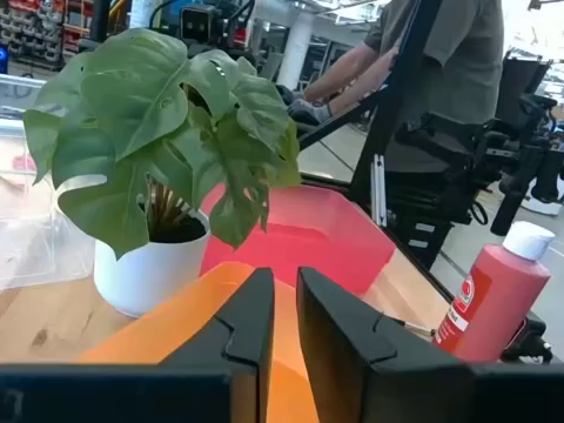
Operator: camera to the surface at (200, 353) distance pls
Give it in inches. Leave out the unit.
Robot: 2.3
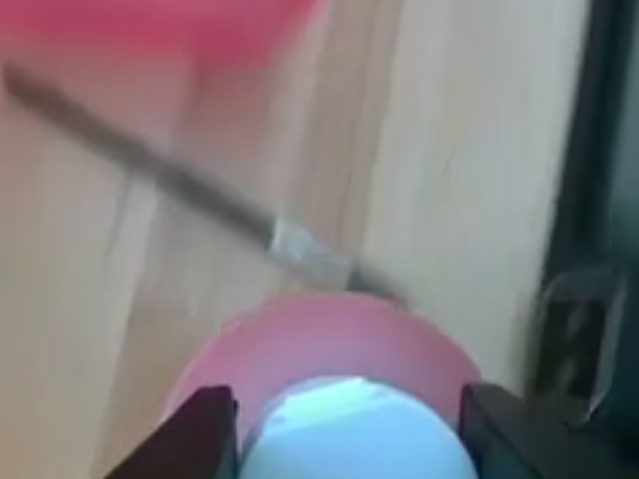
Operator: camera to the surface at (526, 25) distance pls
Give it in inches. Leave out the unit.
Robot: 13.6
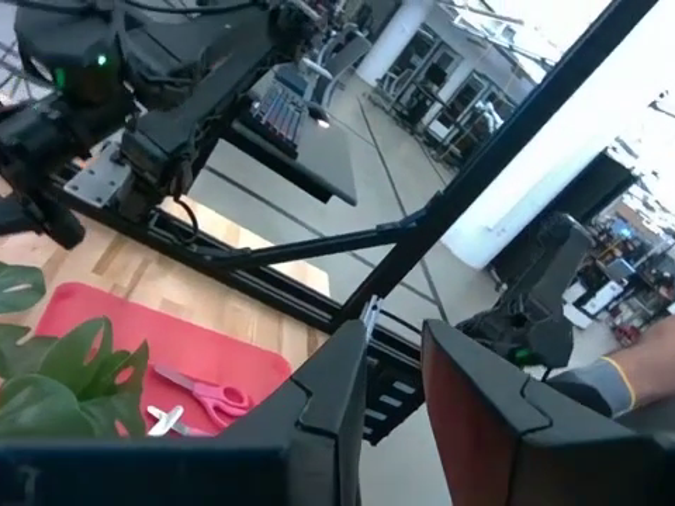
Operator: camera to the surface at (23, 51) distance pls
Give it in inches. Leave out the unit.
Robot: 14.4
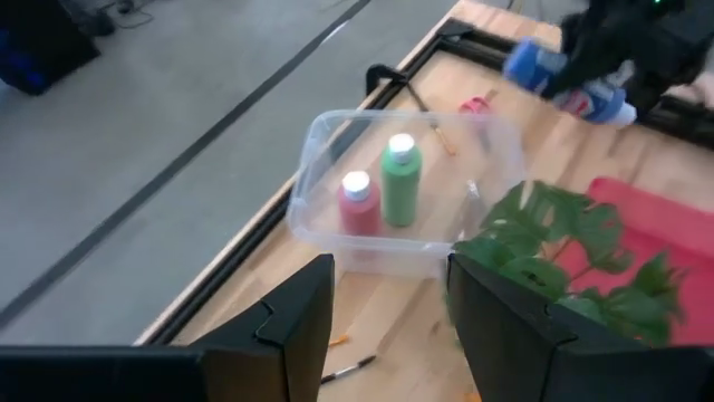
Operator: camera to the surface at (119, 132) distance pls
Give it in inches. Leave out the unit.
Robot: 77.6
